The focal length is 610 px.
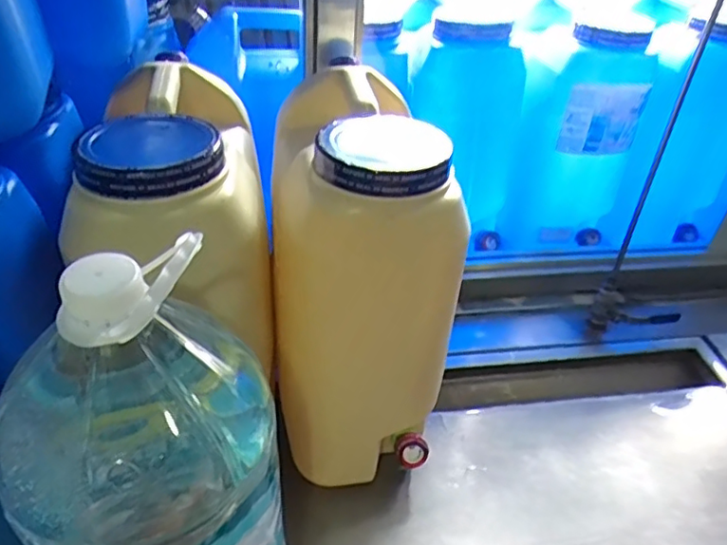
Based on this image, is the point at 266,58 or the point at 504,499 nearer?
the point at 504,499

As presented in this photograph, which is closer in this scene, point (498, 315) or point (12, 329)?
point (12, 329)

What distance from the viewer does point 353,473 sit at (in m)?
0.702

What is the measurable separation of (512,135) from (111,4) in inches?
25.95

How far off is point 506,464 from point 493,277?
1.230ft

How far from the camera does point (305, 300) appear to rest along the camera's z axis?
22.87 inches

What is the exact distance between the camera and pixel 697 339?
1.021 m

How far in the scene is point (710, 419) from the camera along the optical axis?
0.875 m

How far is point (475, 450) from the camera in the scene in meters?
0.795

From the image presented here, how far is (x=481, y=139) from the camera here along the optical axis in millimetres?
1031

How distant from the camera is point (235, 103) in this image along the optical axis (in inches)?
27.43

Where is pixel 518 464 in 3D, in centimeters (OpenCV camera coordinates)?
(20.1, 24.9, 78.8)

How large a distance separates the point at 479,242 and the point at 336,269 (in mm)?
625

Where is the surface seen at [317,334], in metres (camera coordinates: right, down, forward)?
(-0.046, 0.062, 0.606)

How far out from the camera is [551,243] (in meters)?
1.113

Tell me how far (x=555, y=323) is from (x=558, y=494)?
0.357 meters

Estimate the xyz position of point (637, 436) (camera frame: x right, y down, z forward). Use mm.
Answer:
(376, 225, 835)

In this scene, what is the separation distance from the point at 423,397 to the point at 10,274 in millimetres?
439

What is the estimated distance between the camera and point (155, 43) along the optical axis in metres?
0.854

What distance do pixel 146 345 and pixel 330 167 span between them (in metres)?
0.211

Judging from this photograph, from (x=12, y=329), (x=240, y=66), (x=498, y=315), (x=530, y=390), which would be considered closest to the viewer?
(x=12, y=329)

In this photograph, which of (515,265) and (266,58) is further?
(515,265)

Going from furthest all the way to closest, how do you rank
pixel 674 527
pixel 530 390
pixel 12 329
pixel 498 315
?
pixel 498 315, pixel 530 390, pixel 674 527, pixel 12 329
